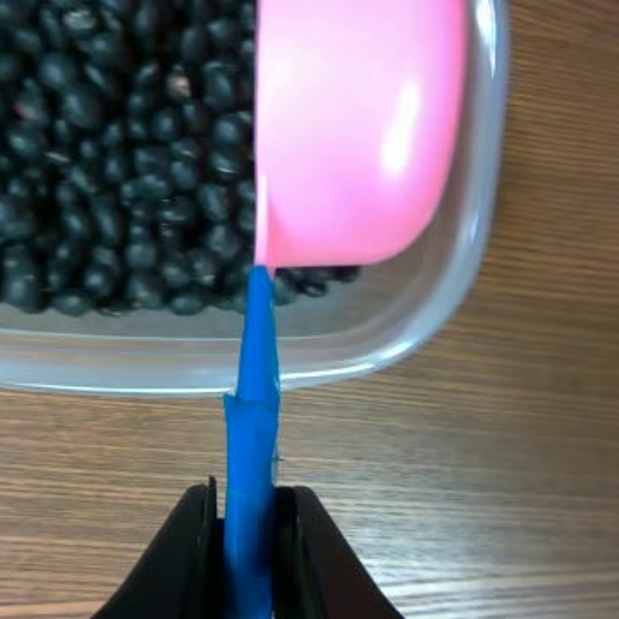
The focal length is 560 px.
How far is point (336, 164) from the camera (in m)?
0.106
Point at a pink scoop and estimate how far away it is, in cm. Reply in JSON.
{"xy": [358, 57], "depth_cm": 10.1}
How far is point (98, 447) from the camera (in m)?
0.192
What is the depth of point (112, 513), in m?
0.196
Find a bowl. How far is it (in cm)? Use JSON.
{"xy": [141, 353], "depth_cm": 12.0}
